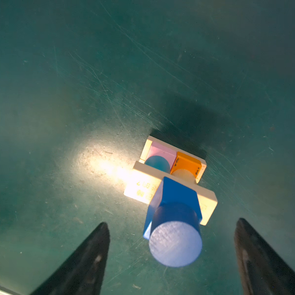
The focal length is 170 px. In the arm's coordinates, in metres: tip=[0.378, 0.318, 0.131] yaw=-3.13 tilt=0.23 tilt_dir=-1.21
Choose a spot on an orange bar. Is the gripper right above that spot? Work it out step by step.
Orange bar: pixel (186, 162)
Spot straight below the gripper: (166, 229)
Gap right in the image ≈ 0.014 m
Gap up in the image ≈ 0.002 m
Image right, in the arm's axes = (cos(yaw), sin(yaw)) = (cos(-3.13), sin(-3.13)) = (-1.000, -0.012)
Image up, in the arm's axes = (-sin(yaw), cos(yaw)) = (0.012, -1.000)
Move = gap right × image right + gap up × image up = 0.014 × (-1.000, -0.012) + 0.002 × (0.012, -1.000) = (-0.014, -0.002) m
Target = tip + move = (0.378, 0.318) + (-0.014, -0.002) = (0.364, 0.316) m
Length of the move = √((-0.014)² + (-0.002)²) = 0.014 m
Lined up (within 0.02 m)? 0.014 < 0.02, so yes
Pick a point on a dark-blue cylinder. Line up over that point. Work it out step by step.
Dark-blue cylinder: pixel (175, 242)
Spot straight below the gripper: (166, 229)
Gap right in the image ≈ 0.005 m
Gap up in the image ≈ 0.006 m (measured in the arm's xy plane; from this camera angle, the point appears below the landing spot)
Image right, in the arm's axes = (cos(yaw), sin(yaw)) = (cos(-3.13), sin(-3.13)) = (-1.000, -0.012)
Image up, in the arm's axes = (-sin(yaw), cos(yaw)) = (0.012, -1.000)
Move = gap right × image right + gap up × image up = 0.005 × (-1.000, -0.012) + 0.006 × (0.012, -1.000) = (-0.005, -0.006) m
Target = tip + move = (0.378, 0.318) + (-0.005, -0.006) = (0.373, 0.312) m
Length of the move = √((-0.005)² + (-0.006)²) = 0.008 m
Lined up already (within 0.02 m)? 0.008 < 0.02, so yes
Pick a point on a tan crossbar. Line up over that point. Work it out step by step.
Tan crossbar: pixel (142, 187)
Spot straight below the gripper: (166, 229)
Gap right in the image ≈ -0.022 m
Gap up in the image ≈ 0.003 m
Image right, in the arm's axes = (cos(yaw), sin(yaw)) = (cos(-3.13), sin(-3.13)) = (-1.000, -0.012)
Image up, in the arm's axes = (-sin(yaw), cos(yaw)) = (0.012, -1.000)
Move = gap right × image right + gap up × image up = -0.022 × (-1.000, -0.012) + 0.003 × (0.012, -1.000) = (0.022, -0.003) m
Target = tip + move = (0.378, 0.318) + (0.022, -0.003) = (0.400, 0.315) m
Length of the move = √(0.022² + (-0.003)²) = 0.022 m
Lined up already (within 0.02 m)? 0.022 ≥ 0.02, so no
